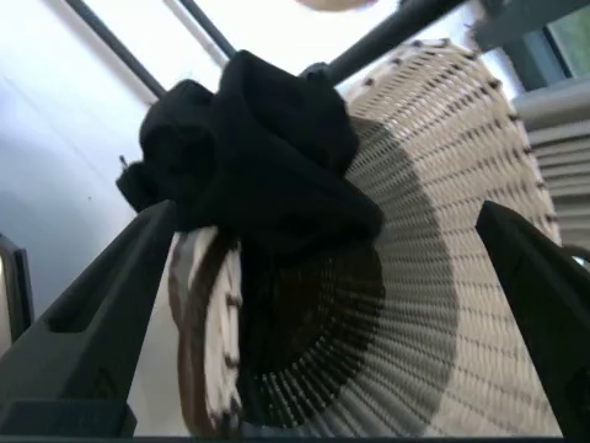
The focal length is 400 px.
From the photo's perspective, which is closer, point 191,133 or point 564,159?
point 191,133

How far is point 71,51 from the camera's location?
60.1cm

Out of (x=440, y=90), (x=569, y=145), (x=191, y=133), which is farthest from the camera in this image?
(x=569, y=145)

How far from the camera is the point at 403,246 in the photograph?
0.565 meters

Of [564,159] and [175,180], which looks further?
[564,159]

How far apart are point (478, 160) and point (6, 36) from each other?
25.91 inches

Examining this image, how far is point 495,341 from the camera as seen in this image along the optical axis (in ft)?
1.457

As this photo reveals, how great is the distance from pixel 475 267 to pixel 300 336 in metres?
0.343

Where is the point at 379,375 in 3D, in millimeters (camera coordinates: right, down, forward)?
(123, 224, 580)

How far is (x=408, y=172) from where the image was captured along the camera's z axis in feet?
1.646

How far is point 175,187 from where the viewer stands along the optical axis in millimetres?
243

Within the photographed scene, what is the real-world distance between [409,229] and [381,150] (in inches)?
4.54

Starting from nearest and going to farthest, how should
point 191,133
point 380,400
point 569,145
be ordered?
point 191,133, point 380,400, point 569,145

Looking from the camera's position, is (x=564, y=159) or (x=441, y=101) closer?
(x=441, y=101)

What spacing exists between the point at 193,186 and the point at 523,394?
396 millimetres

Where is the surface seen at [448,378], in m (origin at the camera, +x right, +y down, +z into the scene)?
(0.190, 0.194, 0.492)

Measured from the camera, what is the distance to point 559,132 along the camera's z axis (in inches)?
32.46

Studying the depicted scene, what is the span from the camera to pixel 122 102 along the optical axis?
0.632 metres

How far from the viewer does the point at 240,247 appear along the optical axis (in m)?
0.251

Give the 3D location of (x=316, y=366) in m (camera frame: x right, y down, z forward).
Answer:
(0.036, 0.241, 0.667)

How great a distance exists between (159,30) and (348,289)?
530 mm

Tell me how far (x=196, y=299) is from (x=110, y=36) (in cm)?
56.6

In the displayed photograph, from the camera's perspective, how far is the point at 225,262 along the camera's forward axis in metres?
0.241
